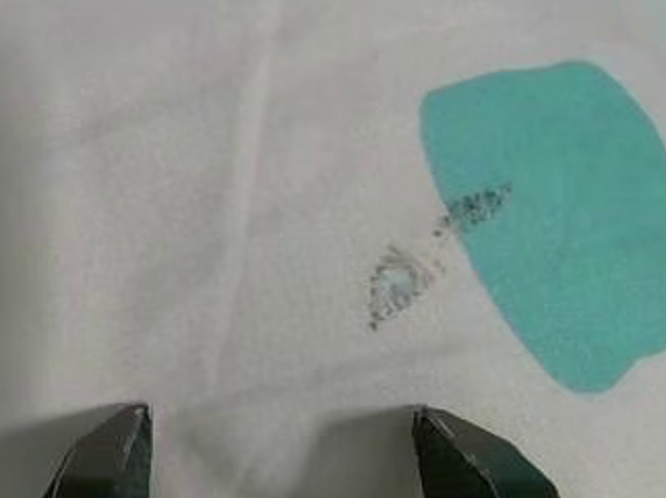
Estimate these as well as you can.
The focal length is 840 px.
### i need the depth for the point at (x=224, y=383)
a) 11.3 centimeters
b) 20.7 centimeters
a)

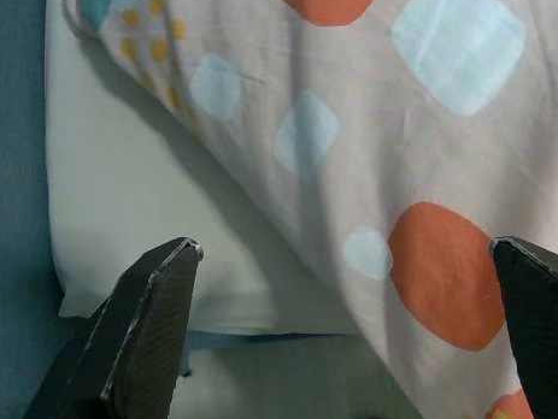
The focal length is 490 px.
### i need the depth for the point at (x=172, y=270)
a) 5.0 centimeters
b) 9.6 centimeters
b)

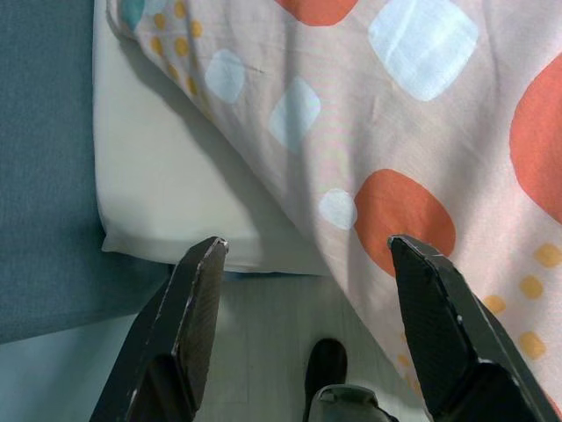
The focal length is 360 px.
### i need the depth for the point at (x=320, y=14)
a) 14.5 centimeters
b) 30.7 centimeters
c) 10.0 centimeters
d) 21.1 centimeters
d)

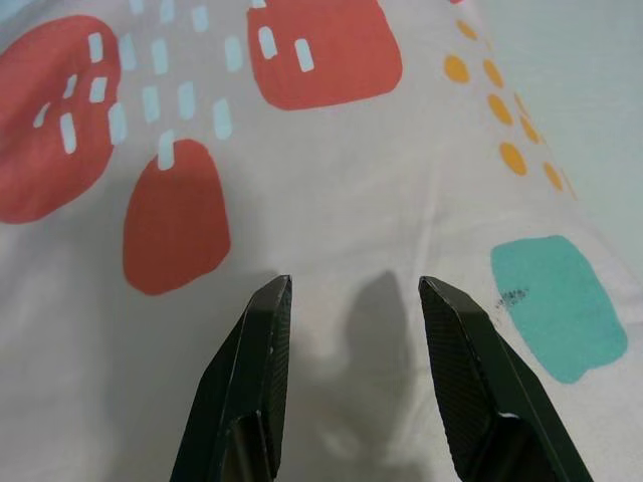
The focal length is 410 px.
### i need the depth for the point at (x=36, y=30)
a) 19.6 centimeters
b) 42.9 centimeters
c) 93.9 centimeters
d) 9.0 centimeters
a)

